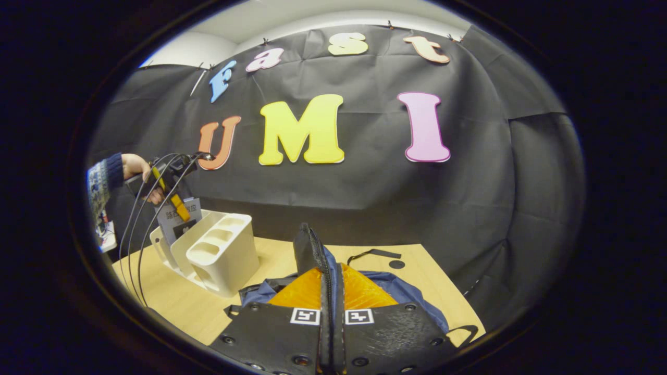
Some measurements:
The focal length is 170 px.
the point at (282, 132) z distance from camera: 0.64 meters
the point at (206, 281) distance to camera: 0.30 meters
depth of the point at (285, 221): 0.69 meters
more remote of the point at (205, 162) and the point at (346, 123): The point at (205, 162)
